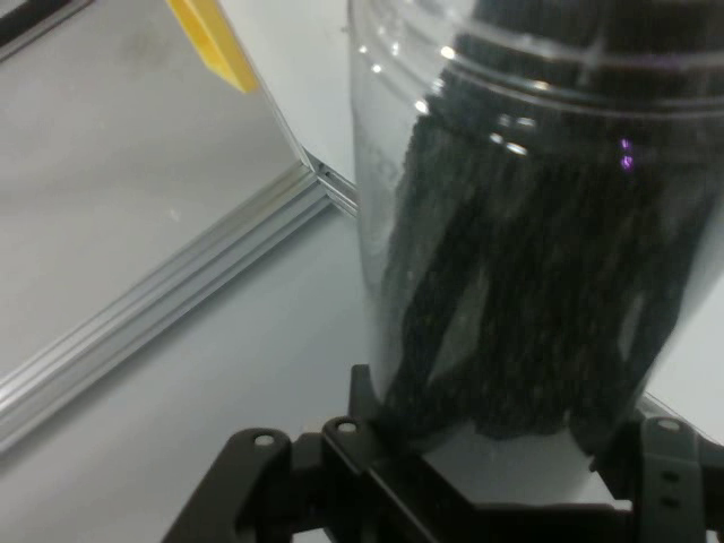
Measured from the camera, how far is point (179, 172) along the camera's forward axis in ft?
4.049

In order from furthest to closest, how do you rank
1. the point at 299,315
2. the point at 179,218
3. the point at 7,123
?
the point at 7,123 > the point at 179,218 > the point at 299,315

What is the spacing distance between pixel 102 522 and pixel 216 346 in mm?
250

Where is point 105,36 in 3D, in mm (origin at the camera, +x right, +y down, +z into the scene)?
(-588, -537, 1581)

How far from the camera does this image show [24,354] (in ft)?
3.456

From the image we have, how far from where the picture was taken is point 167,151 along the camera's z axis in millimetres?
1279

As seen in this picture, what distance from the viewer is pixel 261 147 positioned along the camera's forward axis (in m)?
1.225

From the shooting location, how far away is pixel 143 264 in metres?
1.117

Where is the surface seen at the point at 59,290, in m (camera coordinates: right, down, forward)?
(-0.492, 0.031, 1.120)

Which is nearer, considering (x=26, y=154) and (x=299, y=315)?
(x=299, y=315)

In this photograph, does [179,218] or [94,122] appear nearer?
[179,218]

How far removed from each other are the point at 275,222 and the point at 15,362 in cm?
45.0

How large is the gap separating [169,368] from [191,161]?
0.459m

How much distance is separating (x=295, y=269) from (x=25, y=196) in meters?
0.629

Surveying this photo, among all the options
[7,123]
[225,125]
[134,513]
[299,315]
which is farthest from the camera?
[7,123]

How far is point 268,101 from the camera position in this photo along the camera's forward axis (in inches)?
37.95

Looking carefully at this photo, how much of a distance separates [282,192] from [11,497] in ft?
1.763

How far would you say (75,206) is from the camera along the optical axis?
4.061 feet

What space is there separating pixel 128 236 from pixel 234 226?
26.2cm

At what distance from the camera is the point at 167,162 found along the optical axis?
4.129 feet

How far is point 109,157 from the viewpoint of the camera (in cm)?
130.4

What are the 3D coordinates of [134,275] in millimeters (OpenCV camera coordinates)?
(-370, 8, 1113)

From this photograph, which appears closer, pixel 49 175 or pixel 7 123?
pixel 49 175
